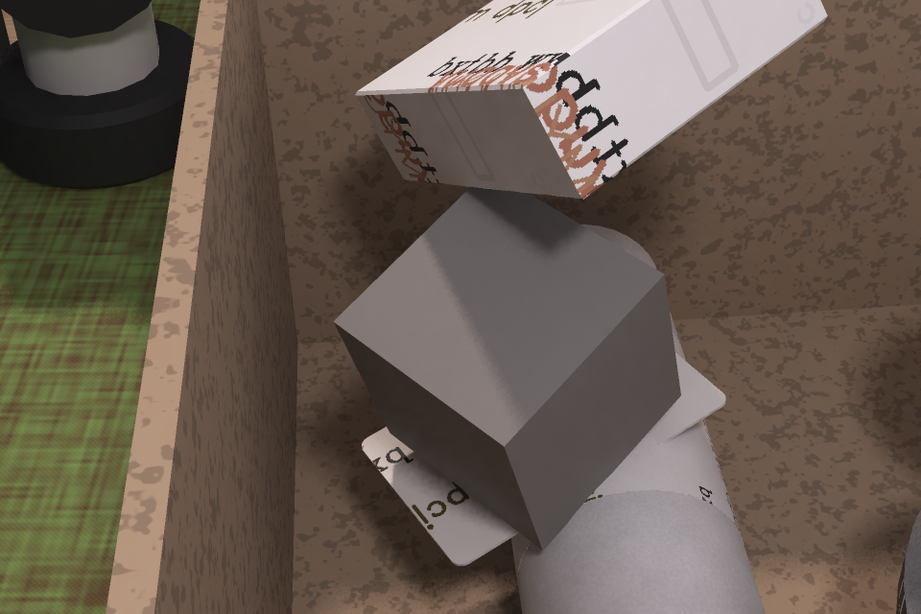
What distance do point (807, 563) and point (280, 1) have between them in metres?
0.225

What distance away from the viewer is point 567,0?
1.054ft

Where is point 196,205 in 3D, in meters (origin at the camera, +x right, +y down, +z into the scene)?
(-0.049, -0.019, 0.252)

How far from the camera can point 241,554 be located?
277 millimetres

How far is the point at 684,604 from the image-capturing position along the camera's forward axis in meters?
0.317

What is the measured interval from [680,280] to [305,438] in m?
0.141

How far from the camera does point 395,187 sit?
442mm

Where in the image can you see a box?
(569, 86)

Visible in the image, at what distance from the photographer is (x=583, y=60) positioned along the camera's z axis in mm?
278

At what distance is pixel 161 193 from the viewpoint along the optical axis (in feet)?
1.838

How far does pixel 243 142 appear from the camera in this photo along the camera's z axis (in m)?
0.333

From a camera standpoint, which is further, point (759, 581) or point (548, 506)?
point (759, 581)

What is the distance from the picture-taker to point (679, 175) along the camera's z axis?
447 mm

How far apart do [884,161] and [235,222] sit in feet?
0.791

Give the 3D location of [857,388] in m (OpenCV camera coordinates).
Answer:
(0.133, 0.027, 0.457)

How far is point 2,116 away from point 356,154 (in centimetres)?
19.3

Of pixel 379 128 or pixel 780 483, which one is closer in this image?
pixel 379 128

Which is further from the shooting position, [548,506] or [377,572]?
[377,572]
